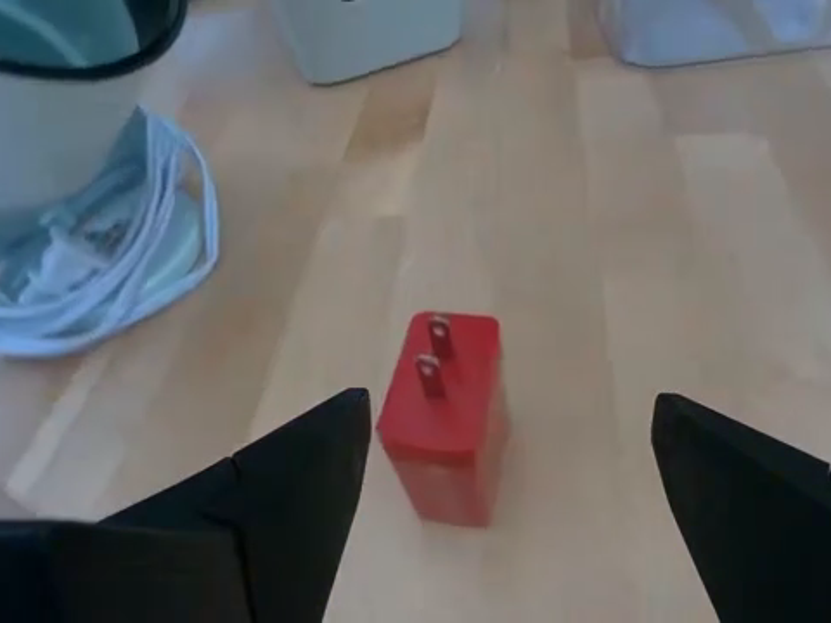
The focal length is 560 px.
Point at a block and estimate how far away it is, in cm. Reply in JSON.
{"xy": [449, 416], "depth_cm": 14.9}
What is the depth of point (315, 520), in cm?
7.9
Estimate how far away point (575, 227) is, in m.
0.270
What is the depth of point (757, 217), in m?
0.259
